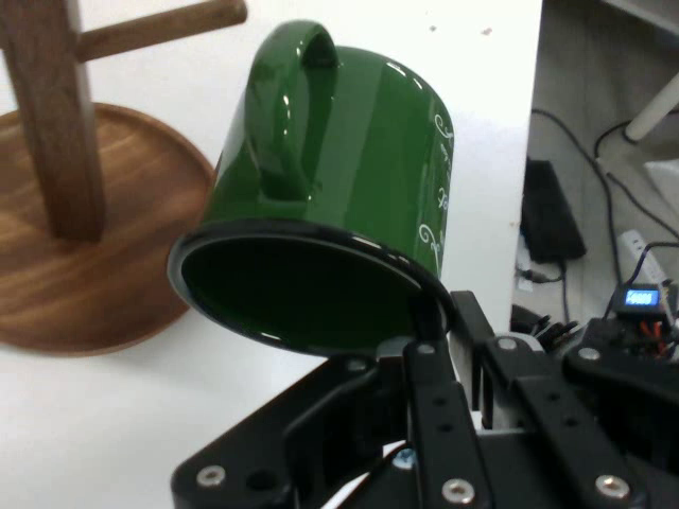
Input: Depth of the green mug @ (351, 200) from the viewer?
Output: 16.9 cm
